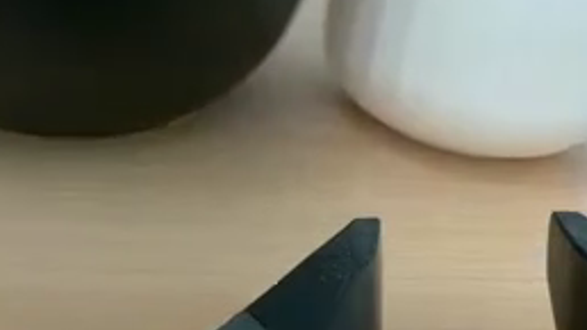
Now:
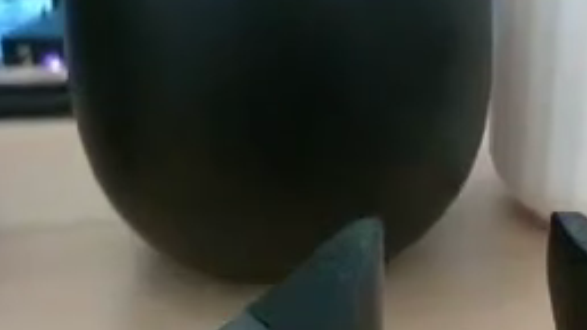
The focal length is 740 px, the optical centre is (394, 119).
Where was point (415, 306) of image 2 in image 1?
[185, 179]
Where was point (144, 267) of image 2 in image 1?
out of view
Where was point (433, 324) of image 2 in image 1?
[198, 201]
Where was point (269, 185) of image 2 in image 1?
out of view
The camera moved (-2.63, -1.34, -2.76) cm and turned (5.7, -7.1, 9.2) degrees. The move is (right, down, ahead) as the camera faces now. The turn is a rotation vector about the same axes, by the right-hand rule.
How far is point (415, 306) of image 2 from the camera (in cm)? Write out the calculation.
Same point in image 1: (185, 179)
Lens distortion: small
Without the rotation = (185, 179) rotated by (-5.7, 7.1, -9.2) degrees = (296, 276)
Parallax in x = 296 − 415 = -119 px
Pixels from centre = 296 − 394 = -98 px
Depth = (focal length × move right − pixels from centre × move ahead) ÷ parallax = (740 × (-2.63) − (-98) × (-2.76)) ÷ (-119) = (-1946.2 − 270.48) ÷ (-119) = -2216.68 ÷ (-119) = 18.6 cm
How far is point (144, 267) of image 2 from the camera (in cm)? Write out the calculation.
Same point in image 1: out of view, so can't triangulate
Estimated depth ≈ 19.9 cm
